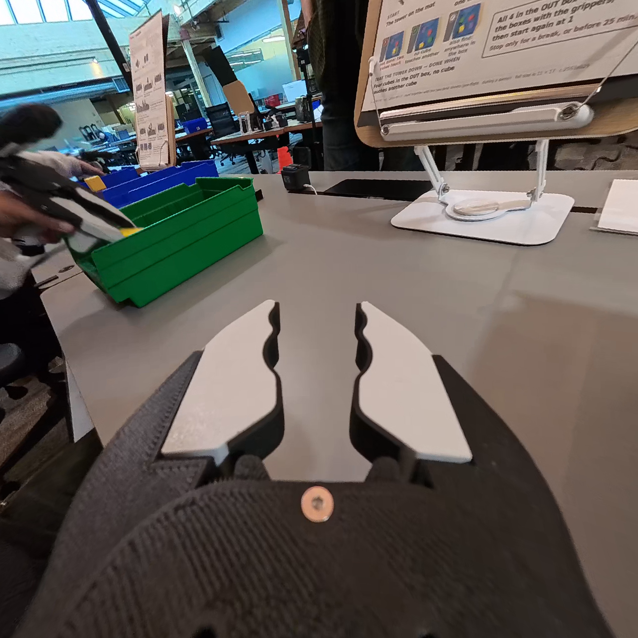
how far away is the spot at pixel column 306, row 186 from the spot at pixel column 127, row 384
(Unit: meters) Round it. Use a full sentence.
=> Measured in 3D, the distance from the spot at pixel column 127, row 384 to the spot at pixel column 306, row 186 is 0.64 metres.
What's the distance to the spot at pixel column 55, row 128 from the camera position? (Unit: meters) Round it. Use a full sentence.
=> The spot at pixel column 55, row 128 is at a depth of 0.33 metres.
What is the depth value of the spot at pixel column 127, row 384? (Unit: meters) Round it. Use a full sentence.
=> The distance from the camera to the spot at pixel column 127, row 384 comes out to 0.30 metres.
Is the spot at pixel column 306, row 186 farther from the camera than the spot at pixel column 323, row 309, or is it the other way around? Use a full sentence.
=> Of the spot at pixel column 306, row 186 and the spot at pixel column 323, row 309, the one sitting further away is the spot at pixel column 306, row 186.
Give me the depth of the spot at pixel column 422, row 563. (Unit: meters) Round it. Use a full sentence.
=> The scene depth at the spot at pixel column 422, row 563 is 0.04 metres.
